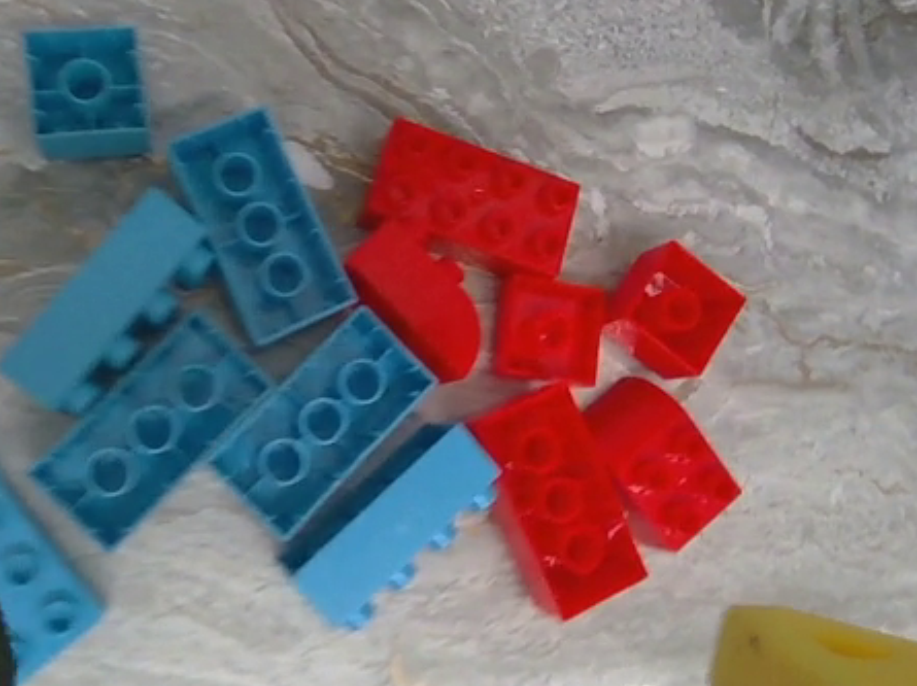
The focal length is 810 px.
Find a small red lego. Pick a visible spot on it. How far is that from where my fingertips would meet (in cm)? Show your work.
Where the fingertips would meet: at (353, 651), depth ≈ 9.3 cm
Small red lego: at (672, 310), depth ≈ 25.5 cm
Ahead = object depth − fingertip depth = 25.5 − 9.3 = 16.2 cm
Right of the fingertips ≈ 10.3 cm
Down from the fingertips ≈ -4.7 cm
Distance = √(ahead² + right² + down²) = √(16.2² + 10.3² + (-4.7)²) = 19.8 cm
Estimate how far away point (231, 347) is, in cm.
22.4
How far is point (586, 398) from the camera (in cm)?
26.8
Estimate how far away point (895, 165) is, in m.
0.302
